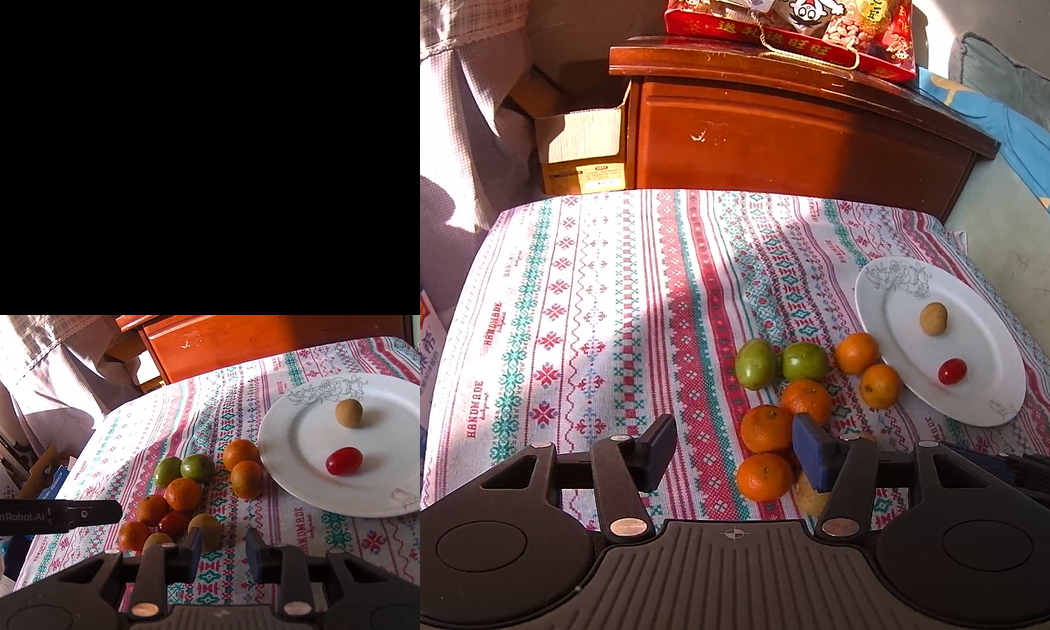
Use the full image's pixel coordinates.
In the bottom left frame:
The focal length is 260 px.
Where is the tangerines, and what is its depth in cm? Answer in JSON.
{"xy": [183, 493], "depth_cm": 22.2}
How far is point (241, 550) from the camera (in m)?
0.19
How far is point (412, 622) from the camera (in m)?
0.04
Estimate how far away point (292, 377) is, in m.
0.34
